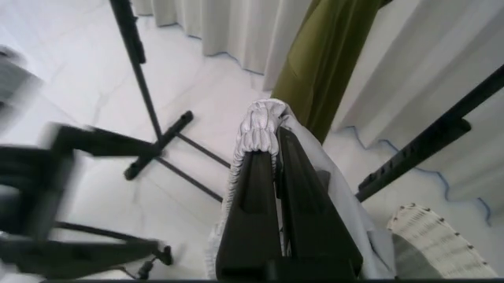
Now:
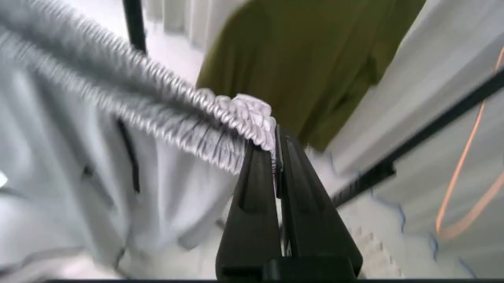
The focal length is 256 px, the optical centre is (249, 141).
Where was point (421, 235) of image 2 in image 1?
[468, 200]
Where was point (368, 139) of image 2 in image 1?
[397, 104]
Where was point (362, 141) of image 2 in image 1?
[390, 107]
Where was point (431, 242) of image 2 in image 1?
[481, 206]
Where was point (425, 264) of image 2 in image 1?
[478, 231]
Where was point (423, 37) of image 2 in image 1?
out of view
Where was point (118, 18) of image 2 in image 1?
[108, 21]
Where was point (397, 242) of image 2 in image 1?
[443, 211]
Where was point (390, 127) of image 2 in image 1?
[421, 86]
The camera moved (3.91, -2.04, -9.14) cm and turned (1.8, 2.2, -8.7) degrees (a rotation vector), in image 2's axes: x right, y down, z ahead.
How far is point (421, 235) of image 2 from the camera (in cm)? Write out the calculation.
Same point in image 1: (468, 200)
Lens distortion: too large to triangulate
Depth ≈ 128.6 cm
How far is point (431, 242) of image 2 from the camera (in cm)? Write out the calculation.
Same point in image 1: (481, 206)
Lens distortion: too large to triangulate
Depth ≈ 126.5 cm
